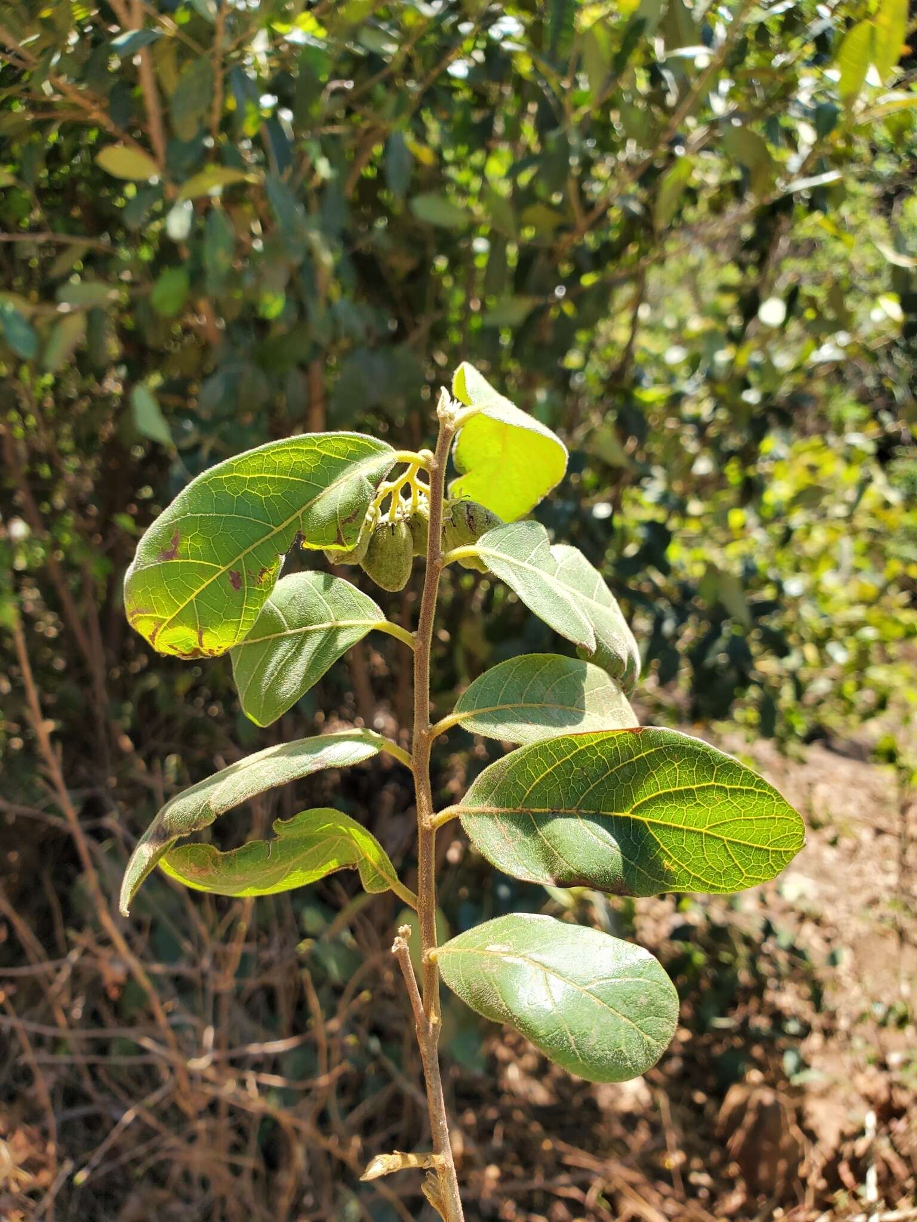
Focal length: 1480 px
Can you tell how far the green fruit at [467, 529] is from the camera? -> roughly 29.0cm
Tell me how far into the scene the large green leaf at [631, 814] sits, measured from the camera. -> roughly 27.0cm
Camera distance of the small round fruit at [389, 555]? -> roughly 28.3cm
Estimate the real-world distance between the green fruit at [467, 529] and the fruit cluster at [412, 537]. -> roughly 1.1cm
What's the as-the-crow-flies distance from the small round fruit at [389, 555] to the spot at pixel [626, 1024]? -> roughly 9.6cm
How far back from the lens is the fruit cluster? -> roughly 28.9cm
